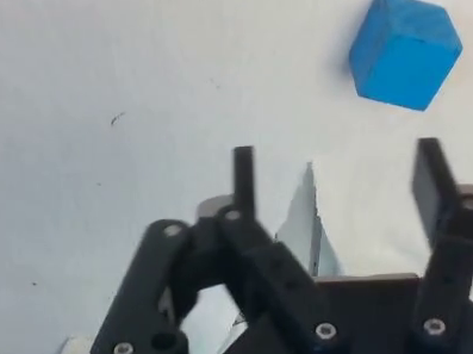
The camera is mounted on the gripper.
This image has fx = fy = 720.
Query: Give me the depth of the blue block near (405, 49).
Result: The range from the camera to the blue block near (405, 49) is 44.6 cm.
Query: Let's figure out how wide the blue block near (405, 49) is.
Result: The blue block near (405, 49) is approximately 7.1 cm in width.
